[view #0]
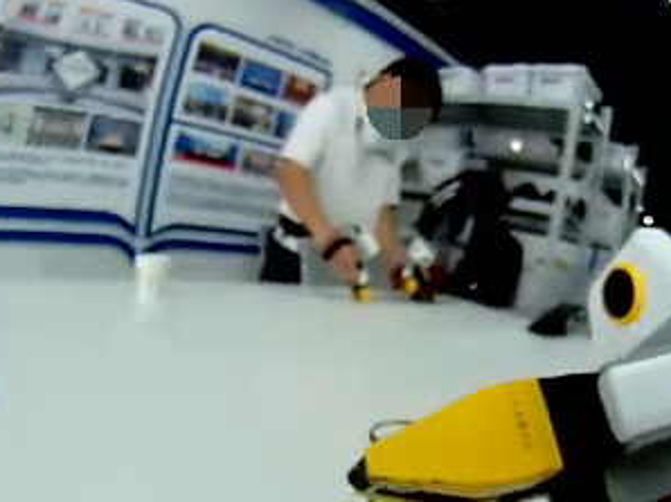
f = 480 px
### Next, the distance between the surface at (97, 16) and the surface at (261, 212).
4.7ft

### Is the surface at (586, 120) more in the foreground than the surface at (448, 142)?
yes

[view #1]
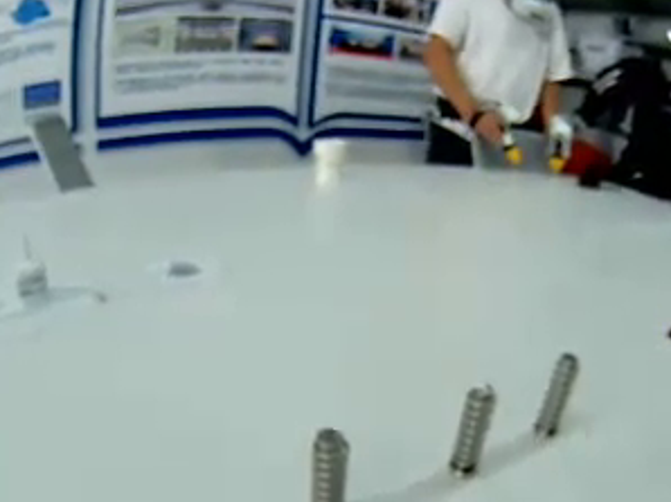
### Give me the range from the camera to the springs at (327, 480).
0.6ft

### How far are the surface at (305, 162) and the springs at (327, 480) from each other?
7.6ft

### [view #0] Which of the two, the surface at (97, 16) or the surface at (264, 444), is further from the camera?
the surface at (97, 16)

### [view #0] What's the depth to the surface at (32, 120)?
5.7ft

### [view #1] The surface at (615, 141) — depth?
7.6ft

